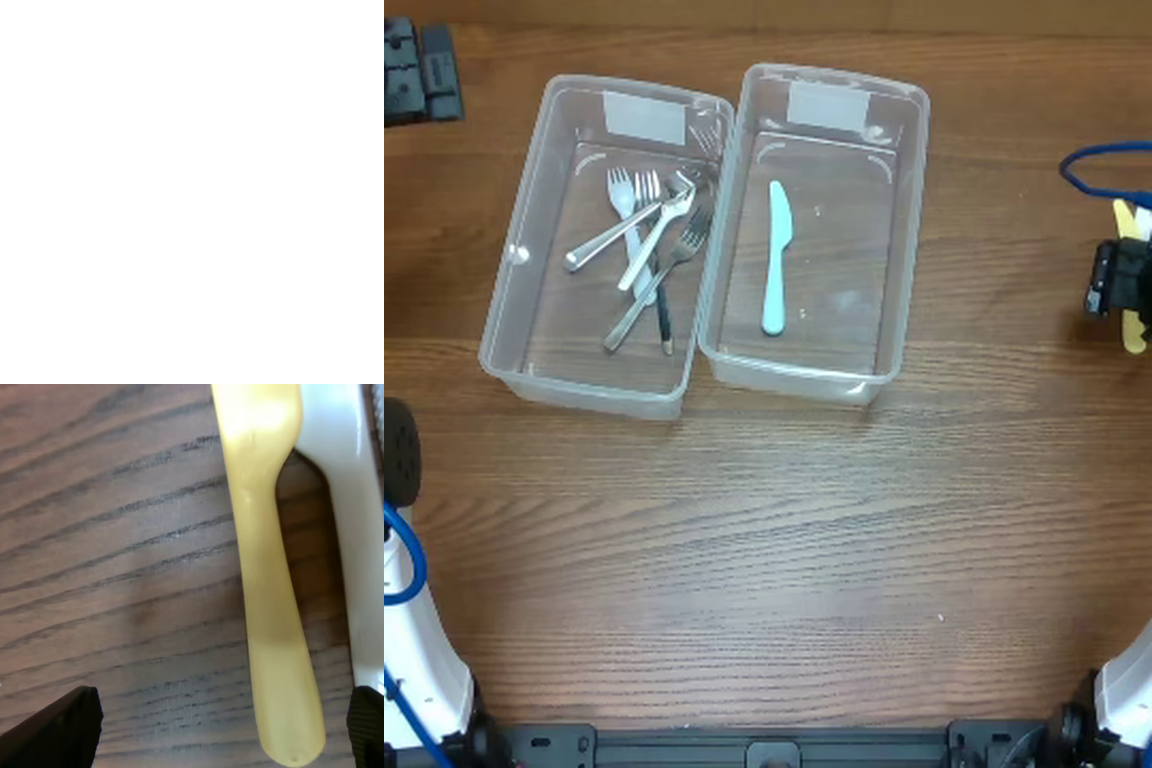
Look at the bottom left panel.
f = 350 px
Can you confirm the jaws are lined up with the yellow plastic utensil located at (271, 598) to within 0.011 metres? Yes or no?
No.
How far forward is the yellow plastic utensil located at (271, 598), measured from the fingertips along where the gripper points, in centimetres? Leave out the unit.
2
